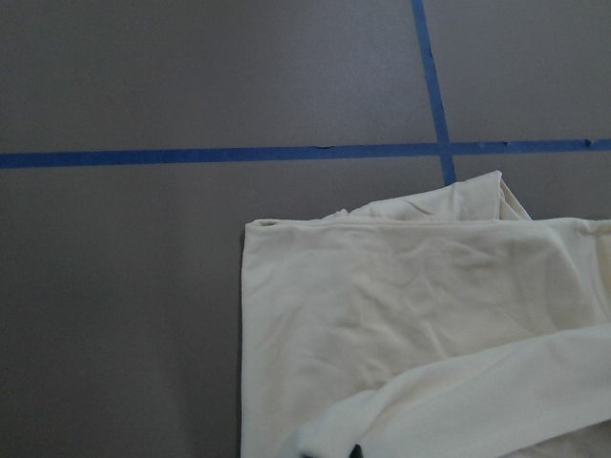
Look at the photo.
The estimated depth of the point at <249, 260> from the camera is 296mm.
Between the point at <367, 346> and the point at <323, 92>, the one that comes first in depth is the point at <367, 346>.
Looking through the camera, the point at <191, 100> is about 319mm away.
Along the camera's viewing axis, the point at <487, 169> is 344mm out.
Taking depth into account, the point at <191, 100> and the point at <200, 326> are 159mm apart.
